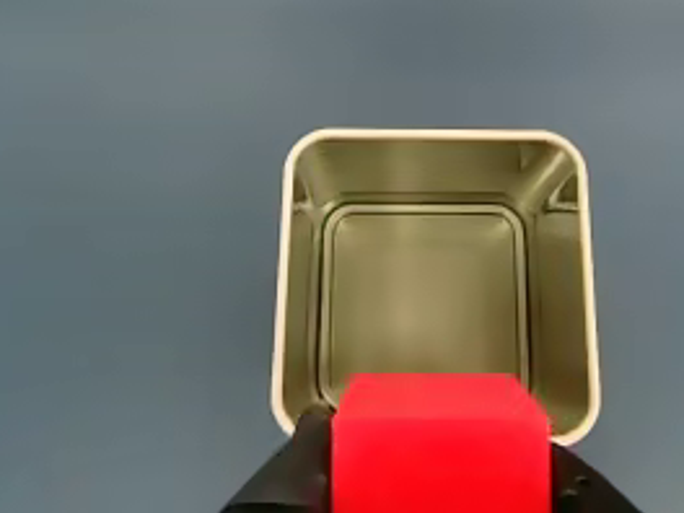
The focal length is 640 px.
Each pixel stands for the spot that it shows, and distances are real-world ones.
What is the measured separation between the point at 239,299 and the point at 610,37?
187mm

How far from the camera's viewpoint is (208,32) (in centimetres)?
26.8

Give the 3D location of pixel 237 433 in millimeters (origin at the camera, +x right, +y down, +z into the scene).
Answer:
(-40, 69, 260)

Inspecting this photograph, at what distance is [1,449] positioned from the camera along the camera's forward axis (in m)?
0.27

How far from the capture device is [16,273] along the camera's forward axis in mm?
272

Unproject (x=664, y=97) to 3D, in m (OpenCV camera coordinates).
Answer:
(0.134, -0.066, 0.249)

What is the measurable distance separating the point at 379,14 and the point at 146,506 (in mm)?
215

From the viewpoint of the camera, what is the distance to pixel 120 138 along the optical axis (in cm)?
27.1

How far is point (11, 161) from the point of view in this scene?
0.27 meters

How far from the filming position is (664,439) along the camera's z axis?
241mm

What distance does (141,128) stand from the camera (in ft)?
0.89

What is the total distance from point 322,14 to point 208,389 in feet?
0.52

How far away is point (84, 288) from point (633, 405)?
22.2cm

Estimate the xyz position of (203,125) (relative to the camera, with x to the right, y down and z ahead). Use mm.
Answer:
(-57, -54, 267)

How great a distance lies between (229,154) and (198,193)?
0.02 meters

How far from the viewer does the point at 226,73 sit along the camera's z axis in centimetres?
26.7

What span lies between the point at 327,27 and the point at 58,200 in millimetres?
131

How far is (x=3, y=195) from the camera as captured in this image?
0.898 ft
